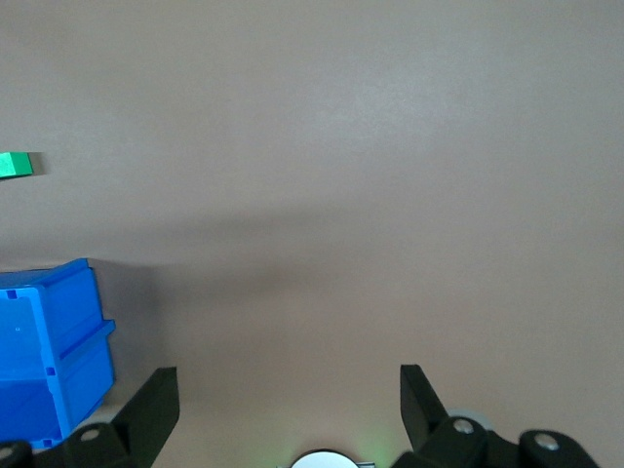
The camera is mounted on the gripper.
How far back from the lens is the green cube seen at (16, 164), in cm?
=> Approx. 57.6 centimeters
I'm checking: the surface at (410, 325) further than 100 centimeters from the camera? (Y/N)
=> N
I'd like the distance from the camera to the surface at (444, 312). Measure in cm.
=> Approx. 63.9 centimeters
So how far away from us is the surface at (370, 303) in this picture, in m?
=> Approx. 0.640 meters
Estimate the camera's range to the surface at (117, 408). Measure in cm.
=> Approx. 70.3 centimeters
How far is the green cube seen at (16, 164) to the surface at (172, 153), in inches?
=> Approx. 9.3 inches
